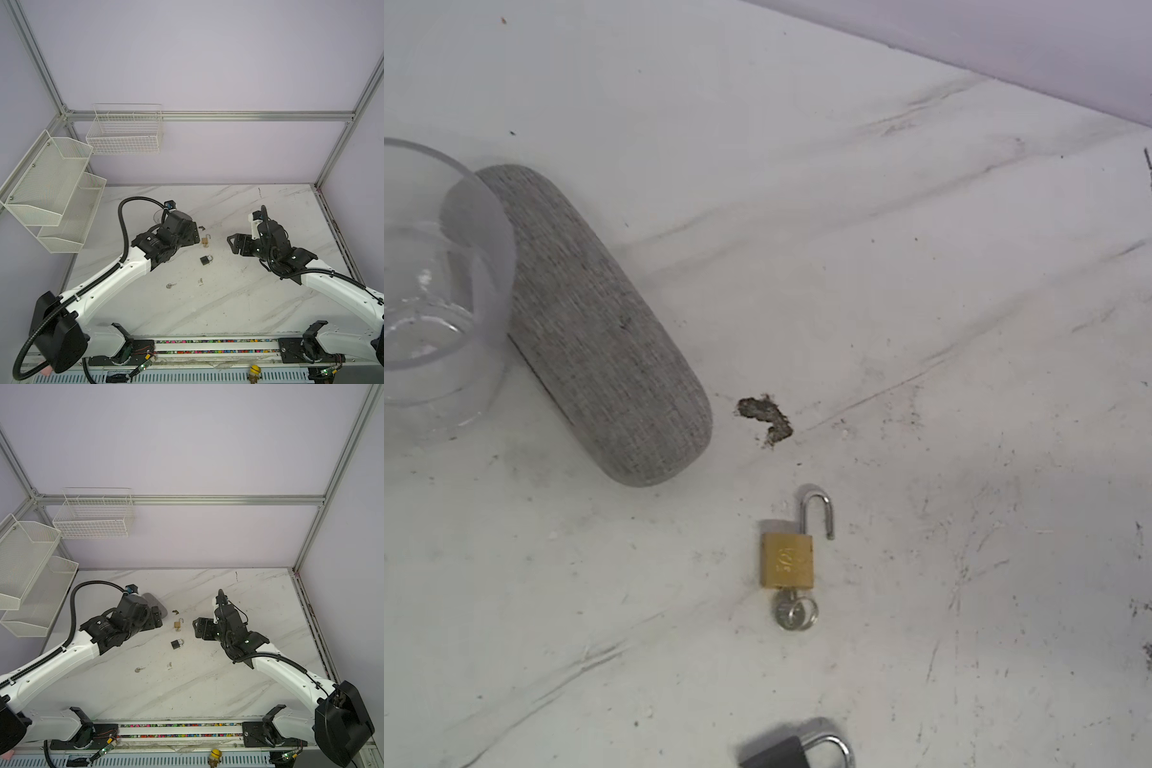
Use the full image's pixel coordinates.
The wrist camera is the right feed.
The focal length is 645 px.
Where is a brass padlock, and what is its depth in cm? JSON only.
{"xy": [790, 558], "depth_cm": 30.7}
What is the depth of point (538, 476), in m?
0.298
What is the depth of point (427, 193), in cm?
24.0
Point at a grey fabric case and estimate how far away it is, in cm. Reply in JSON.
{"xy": [605, 329], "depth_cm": 28.7}
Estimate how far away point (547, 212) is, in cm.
29.9
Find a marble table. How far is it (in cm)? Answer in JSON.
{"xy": [1122, 487], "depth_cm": 39.1}
